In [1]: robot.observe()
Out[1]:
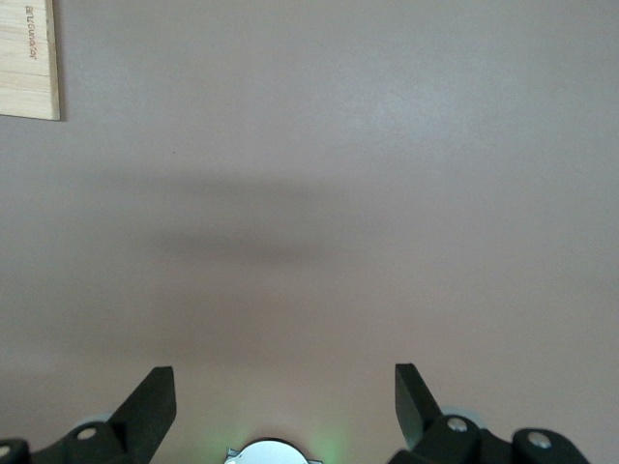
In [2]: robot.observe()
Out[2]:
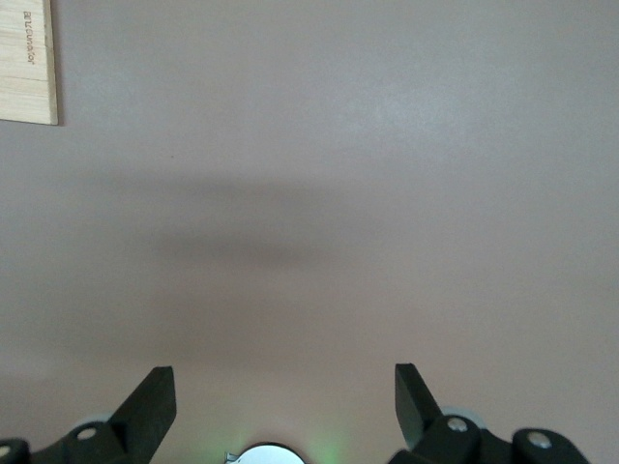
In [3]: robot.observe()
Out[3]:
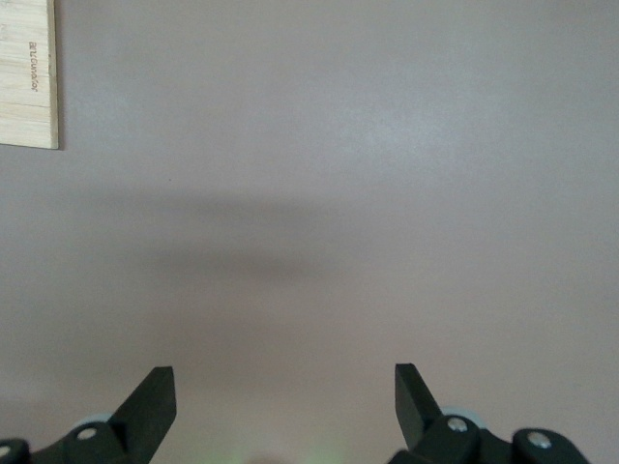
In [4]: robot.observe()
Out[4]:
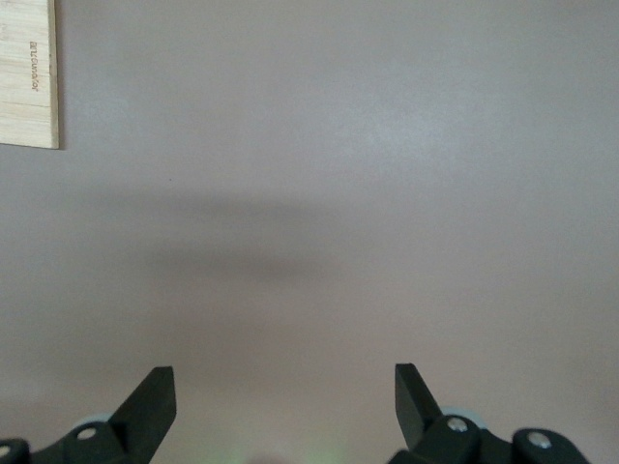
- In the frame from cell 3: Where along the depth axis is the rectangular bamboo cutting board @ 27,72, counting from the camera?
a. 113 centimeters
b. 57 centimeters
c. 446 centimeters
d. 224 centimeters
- b.
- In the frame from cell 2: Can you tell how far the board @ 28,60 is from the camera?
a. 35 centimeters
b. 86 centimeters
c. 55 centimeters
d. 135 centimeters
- c.
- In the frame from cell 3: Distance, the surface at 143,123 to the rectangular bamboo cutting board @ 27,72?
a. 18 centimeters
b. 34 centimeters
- a.
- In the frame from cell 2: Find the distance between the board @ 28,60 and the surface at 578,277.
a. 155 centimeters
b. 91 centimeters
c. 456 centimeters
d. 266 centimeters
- b.
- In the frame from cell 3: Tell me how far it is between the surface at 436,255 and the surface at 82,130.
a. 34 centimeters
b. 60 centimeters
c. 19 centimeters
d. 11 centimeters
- b.
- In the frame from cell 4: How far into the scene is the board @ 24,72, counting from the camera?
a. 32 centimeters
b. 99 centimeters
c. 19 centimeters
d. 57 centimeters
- d.
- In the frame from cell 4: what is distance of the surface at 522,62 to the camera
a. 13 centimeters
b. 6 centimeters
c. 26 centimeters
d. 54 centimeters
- d.
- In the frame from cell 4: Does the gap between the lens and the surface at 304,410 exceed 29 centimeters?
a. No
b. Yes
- b.
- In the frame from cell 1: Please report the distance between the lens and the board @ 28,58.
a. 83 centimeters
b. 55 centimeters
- b.
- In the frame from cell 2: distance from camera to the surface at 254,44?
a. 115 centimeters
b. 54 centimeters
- b.
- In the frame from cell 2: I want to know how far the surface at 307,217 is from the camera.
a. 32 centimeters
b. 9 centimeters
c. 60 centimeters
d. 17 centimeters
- c.
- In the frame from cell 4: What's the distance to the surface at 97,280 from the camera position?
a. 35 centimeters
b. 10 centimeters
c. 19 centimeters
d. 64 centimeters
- d.
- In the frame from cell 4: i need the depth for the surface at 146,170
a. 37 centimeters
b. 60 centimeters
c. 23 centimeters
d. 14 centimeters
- b.
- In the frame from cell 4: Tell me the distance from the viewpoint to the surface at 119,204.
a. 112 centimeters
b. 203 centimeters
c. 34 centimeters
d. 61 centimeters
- d.
